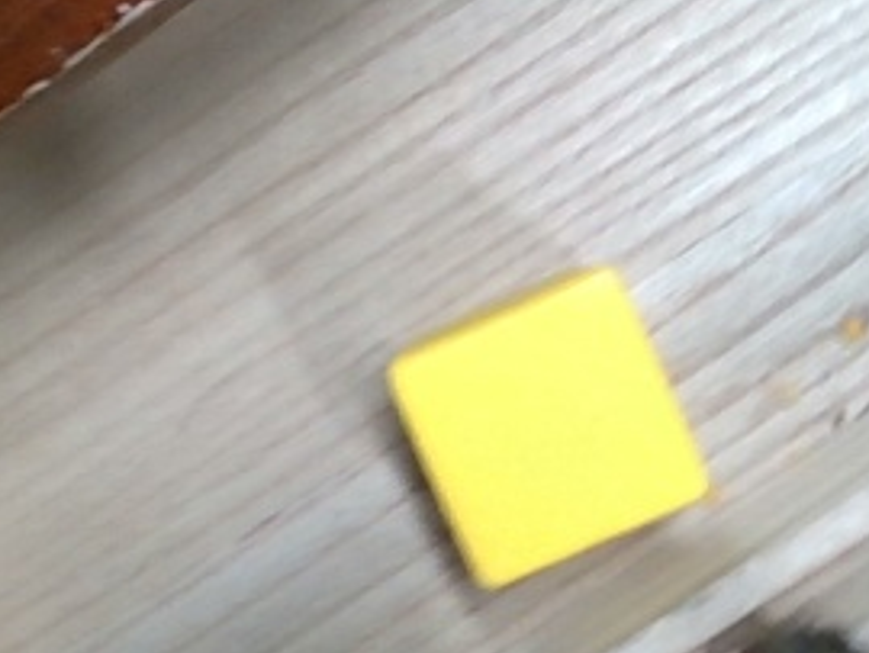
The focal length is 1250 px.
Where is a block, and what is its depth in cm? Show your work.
Location: (545, 429)
Opposite edges: (421, 481), (666, 374)
Apparent size = sqrt((666 - 421)**2 + (481 - 374)**2) = 267 px
Actual size ~ 5.2 cm
Depth = focal length * actual size / apparent size = 1250 * 5.2 / 267 = 24.3 cm
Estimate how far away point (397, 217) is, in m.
0.294
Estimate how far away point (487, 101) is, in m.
0.292
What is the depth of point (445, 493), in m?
0.246
